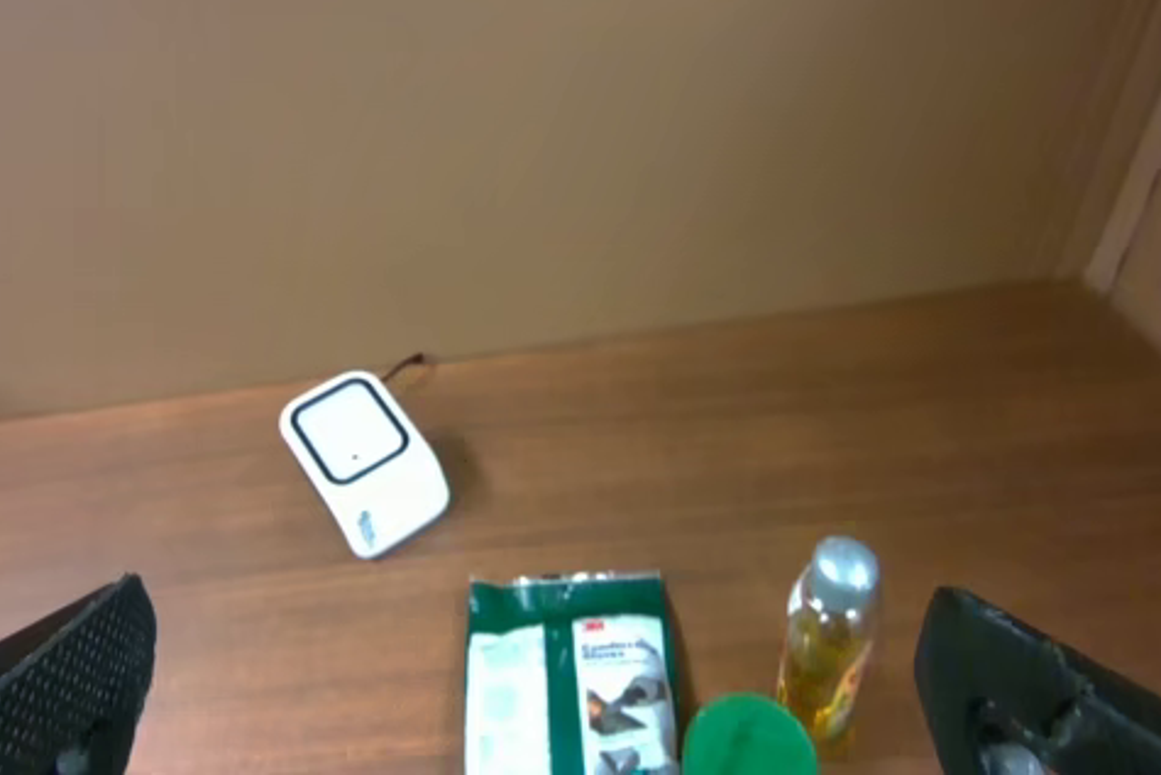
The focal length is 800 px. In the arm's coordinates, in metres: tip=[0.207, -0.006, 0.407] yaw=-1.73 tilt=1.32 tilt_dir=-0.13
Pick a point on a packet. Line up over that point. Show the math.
Packet: at (573, 675)
Spot straight below the gripper: below the picture
Offset right in the picture: about -0.018 m
Offset up in the picture: about 0.201 m
Picture right, in the arm's axes = (cos(yaw), sin(yaw)) = (cos(-1.73), sin(-1.73)) = (-0.159, -0.987)
Picture up, in the arm's axes = (-sin(yaw), cos(yaw)) = (0.987, -0.159)
Move = offset right * picture right + offset up * picture up = -0.018 * (-0.159, -0.987) + 0.201 * (0.987, -0.159) = (0.201, -0.014) m
New position = tip + move = (0.207, -0.006) + (0.201, -0.014) = (0.408, -0.020) m
Distance to move = sqrt(0.201^2 + (-0.014)^2) = 0.201 m
Lined up before moving (within 0.02 m)? 0.201 >= 0.02, so no
